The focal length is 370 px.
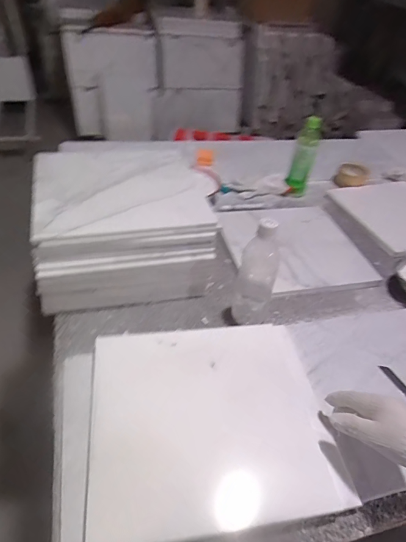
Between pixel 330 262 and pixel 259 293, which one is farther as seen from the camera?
pixel 330 262

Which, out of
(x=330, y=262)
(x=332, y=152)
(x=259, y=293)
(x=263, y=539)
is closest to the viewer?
(x=263, y=539)

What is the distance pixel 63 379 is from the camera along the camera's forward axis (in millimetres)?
550

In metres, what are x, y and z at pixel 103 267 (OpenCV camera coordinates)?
(-0.169, -0.005, 0.634)

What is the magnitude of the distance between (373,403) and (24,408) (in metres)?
1.157

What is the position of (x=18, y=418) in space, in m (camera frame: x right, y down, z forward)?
(-0.611, 0.488, 1.198)

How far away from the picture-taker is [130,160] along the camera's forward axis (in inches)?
31.23

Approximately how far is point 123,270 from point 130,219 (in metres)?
0.096

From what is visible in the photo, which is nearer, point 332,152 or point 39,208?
point 39,208

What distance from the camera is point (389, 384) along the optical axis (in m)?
0.589

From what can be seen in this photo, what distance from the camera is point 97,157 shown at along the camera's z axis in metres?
0.767

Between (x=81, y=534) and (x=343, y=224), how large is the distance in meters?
0.853

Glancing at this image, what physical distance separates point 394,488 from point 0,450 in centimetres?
114.3

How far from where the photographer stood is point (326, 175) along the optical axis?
4.769 feet

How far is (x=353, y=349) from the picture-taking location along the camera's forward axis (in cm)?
64.0

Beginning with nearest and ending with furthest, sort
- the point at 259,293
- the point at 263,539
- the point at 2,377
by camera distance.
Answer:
the point at 263,539
the point at 259,293
the point at 2,377

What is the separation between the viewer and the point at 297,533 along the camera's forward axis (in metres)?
0.424

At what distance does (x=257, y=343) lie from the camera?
609 millimetres

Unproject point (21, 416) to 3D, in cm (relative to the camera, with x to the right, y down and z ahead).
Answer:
(-60.1, 48.5, 120.4)

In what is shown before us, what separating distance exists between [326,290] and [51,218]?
21.31 inches

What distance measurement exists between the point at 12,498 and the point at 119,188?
995 millimetres

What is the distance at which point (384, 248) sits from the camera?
88.4 cm

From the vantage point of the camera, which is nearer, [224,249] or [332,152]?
[224,249]
